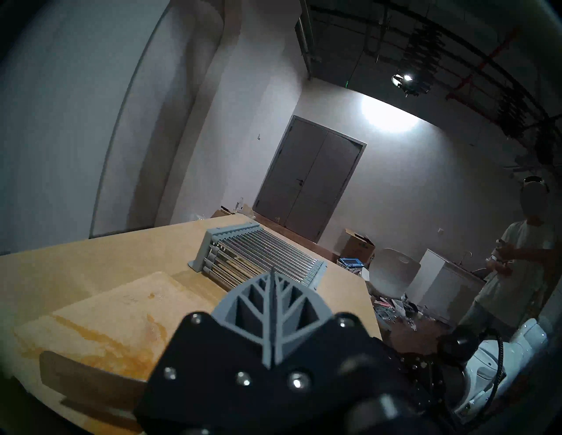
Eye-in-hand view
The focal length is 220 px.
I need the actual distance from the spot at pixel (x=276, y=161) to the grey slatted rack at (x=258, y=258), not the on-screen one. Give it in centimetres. About 413.2 centimetres apart.
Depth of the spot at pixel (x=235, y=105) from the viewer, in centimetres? Around 210.1 centimetres.
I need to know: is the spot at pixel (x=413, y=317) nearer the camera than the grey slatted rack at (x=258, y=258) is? No
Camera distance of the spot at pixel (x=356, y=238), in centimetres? It's 341.5 centimetres away.
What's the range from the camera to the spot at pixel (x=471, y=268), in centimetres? The camera is 349.6 centimetres from the spot at pixel (x=471, y=268).
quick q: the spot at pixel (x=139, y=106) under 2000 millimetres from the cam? Yes
